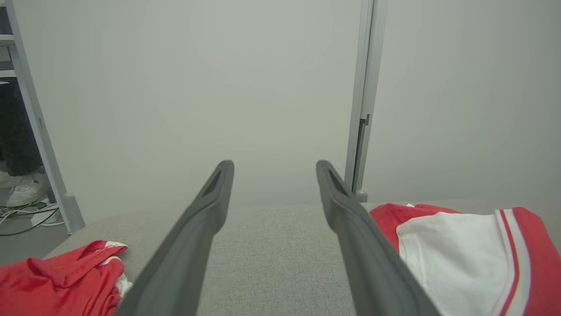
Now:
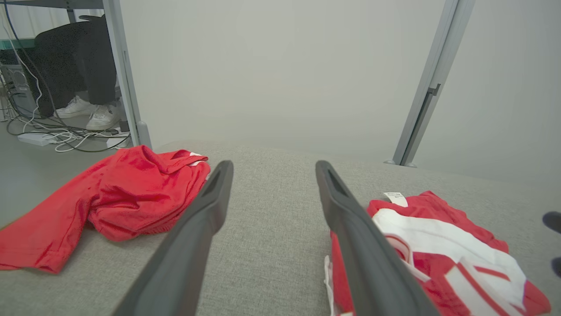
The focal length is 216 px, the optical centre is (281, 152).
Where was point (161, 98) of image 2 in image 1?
[88, 164]
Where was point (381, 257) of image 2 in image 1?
on the gripper
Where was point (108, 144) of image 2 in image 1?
[33, 221]
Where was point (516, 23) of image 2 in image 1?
[422, 54]
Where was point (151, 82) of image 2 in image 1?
[74, 149]
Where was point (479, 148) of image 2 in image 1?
[417, 166]
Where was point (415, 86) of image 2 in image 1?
[349, 120]
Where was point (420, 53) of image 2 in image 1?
[346, 91]
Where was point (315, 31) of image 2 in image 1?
[245, 80]
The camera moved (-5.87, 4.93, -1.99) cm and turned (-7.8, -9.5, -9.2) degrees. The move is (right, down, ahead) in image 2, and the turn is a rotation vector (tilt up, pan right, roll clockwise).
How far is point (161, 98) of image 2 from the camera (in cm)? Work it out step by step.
In image 1: (88, 164)
Lens distortion: too large to triangulate
Estimated depth ≈ 79.3 cm
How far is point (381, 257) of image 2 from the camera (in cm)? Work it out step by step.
In image 1: it moves with the camera, so can't triangulate
Estimated depth ≈ 6.1 cm
